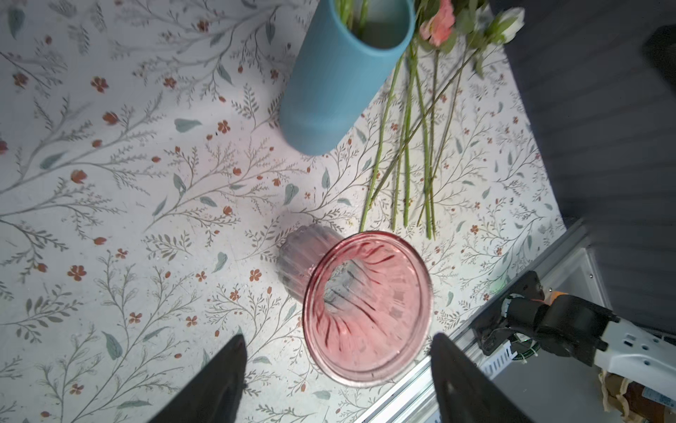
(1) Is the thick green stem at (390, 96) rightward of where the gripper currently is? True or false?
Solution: True.
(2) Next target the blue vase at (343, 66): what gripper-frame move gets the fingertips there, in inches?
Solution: To land the fingertips on the blue vase at (343, 66), translate the gripper 0.2 in to the right, 3.9 in up and 5.9 in forward.
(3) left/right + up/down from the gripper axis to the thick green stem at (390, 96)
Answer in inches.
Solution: To line the gripper up with the thick green stem at (390, 96) in its own frame, it should move 3.6 in to the right and 2.7 in up.
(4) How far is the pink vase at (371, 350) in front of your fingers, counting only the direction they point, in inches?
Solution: The forward distance from the fingertips along the tool axis to the pink vase at (371, 350) is 2.1 in.
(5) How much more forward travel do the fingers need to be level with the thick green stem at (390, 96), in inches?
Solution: Moving straight along its axis, the tool tip reaches the level of the thick green stem at (390, 96) after 15.1 in.
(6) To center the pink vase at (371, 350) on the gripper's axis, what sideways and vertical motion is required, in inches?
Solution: To line the gripper up with the pink vase at (371, 350) in its own frame, it should move 1.0 in to the right and 3.2 in down.
